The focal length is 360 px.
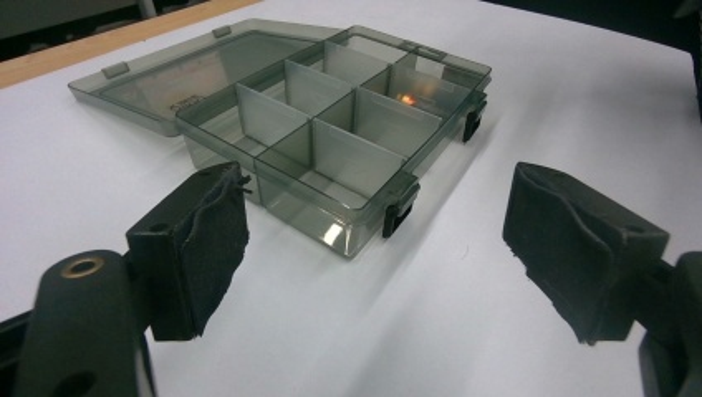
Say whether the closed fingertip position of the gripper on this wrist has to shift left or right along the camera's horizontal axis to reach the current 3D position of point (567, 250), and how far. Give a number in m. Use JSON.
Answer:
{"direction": "right", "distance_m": 0.044}

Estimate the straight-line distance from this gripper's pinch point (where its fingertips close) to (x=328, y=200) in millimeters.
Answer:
61

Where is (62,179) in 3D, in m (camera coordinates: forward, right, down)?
(0.223, -0.181, -0.012)

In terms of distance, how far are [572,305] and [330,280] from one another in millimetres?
123

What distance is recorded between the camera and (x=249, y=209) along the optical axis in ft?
0.710

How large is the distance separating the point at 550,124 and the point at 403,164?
198 mm

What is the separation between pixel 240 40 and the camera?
389mm

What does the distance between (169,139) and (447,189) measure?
0.200 meters

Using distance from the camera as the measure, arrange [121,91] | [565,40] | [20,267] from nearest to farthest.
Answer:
[20,267], [121,91], [565,40]

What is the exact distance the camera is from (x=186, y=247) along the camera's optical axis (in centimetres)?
7.0

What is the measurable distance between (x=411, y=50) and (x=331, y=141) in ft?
0.473

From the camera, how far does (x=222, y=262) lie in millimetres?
87

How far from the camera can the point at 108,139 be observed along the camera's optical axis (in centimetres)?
25.4

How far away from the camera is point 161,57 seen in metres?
0.346

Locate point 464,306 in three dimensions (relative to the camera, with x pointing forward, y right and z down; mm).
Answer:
(180, 57, 54)

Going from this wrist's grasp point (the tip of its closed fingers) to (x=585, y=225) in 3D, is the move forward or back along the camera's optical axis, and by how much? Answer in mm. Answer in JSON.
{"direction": "back", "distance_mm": 32}

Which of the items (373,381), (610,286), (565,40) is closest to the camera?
(610,286)

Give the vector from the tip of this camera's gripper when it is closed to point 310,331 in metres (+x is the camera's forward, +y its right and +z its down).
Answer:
(0.058, -0.023, 0.066)

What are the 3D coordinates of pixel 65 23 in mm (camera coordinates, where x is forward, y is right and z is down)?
(1369, -1095, -672)

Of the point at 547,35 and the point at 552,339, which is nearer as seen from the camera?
the point at 552,339

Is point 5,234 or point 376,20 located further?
point 376,20

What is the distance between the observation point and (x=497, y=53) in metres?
0.414

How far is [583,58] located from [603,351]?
0.383m

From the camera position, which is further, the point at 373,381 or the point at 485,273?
the point at 485,273

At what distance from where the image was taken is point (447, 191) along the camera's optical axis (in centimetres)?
24.1

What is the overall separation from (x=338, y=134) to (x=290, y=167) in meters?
0.037

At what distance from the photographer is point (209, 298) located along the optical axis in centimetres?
8.0
